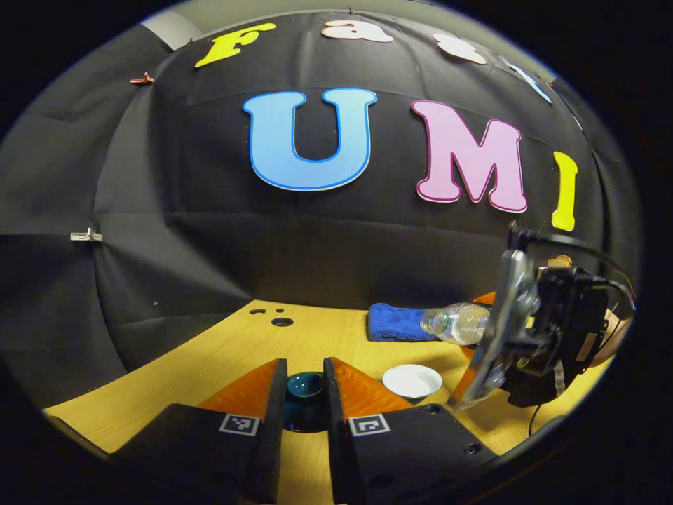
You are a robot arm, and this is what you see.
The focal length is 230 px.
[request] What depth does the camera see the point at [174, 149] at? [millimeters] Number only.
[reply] 454
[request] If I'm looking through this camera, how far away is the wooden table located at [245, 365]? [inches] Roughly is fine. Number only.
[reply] 12
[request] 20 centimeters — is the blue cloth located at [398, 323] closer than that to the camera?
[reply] no
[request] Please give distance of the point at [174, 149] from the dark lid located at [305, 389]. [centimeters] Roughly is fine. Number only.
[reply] 71
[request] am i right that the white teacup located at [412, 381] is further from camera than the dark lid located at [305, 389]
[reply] yes
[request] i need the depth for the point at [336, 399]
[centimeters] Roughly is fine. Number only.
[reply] 9
